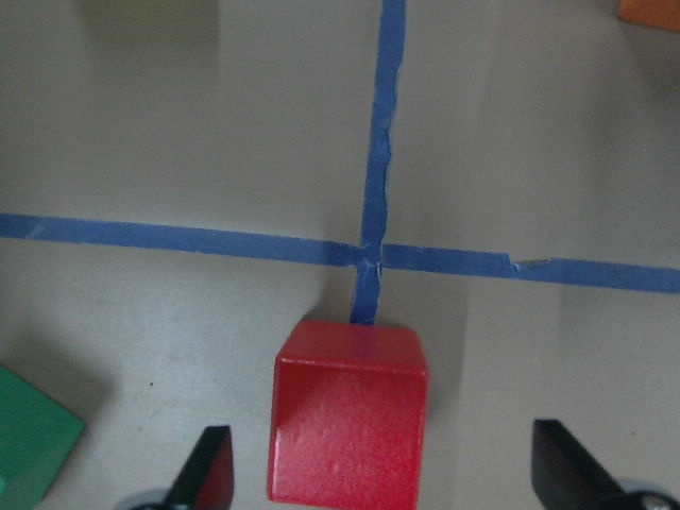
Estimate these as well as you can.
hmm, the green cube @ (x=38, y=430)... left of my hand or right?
left

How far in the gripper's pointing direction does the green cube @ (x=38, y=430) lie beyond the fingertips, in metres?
about 0.032 metres

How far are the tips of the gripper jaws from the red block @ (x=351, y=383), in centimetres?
about 2.1 centimetres

